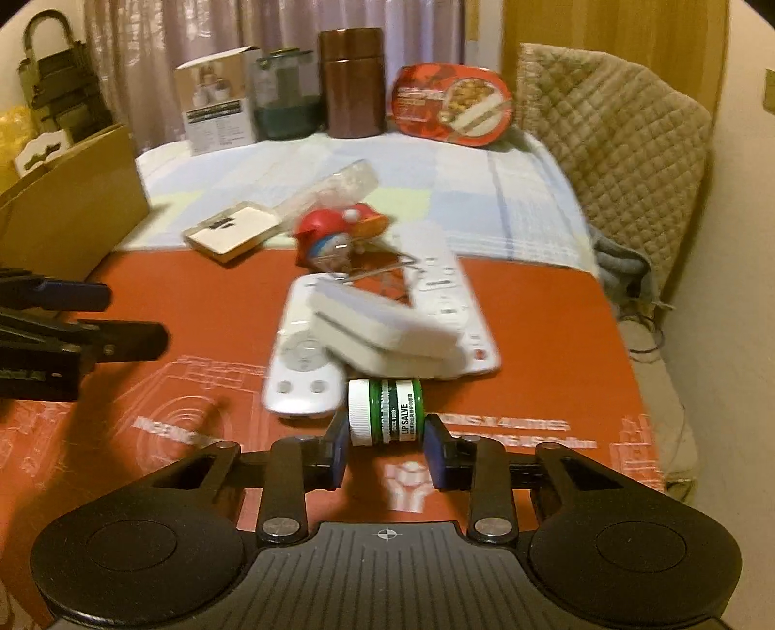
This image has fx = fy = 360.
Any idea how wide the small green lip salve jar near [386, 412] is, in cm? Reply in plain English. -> The small green lip salve jar near [386, 412] measures 2.9 centimeters across.
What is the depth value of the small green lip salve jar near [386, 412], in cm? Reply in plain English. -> The depth of the small green lip salve jar near [386, 412] is 13.7 centimeters.
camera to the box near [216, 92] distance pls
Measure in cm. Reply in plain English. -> The depth of the box near [216, 92] is 47.0 centimeters.
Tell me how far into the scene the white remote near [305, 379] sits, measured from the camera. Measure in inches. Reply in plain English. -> From where the picture was taken, the white remote near [305, 379] is about 7.3 inches away.
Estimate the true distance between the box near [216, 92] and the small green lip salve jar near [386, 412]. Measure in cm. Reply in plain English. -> From the box near [216, 92] to the small green lip salve jar near [386, 412] it is 62.7 centimeters.
